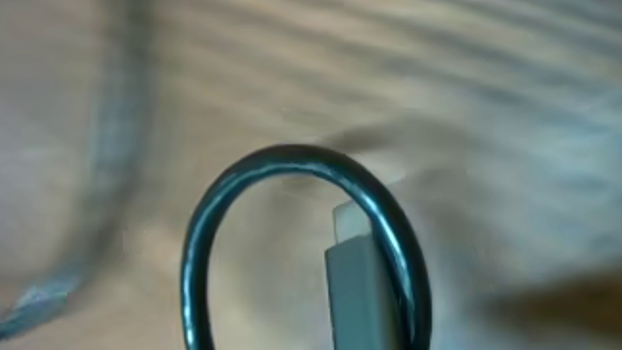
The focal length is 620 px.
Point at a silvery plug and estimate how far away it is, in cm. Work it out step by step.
Location: (363, 308)
Edge pixels: (331, 313), (402, 306)
Apparent size = √((402 − 331)² + (313 − 306)²) = 71 px
Actual size ≈ 1.0 cm
Depth = focal length × actual size / apparent size = 620 × 1.0 / 71 = 8.7 cm
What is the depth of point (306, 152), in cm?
9.9
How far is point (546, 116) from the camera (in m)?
0.110
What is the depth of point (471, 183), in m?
0.118
